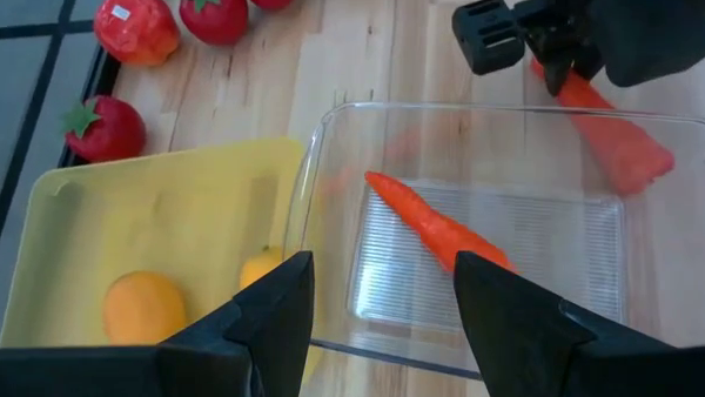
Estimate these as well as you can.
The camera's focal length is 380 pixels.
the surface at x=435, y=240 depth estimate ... 290 millimeters
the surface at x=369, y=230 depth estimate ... 332 millimeters
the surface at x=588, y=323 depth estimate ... 65 millimeters
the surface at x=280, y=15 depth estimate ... 423 millimeters
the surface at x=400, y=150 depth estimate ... 348 millimeters
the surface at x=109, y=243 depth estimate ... 377 millimeters
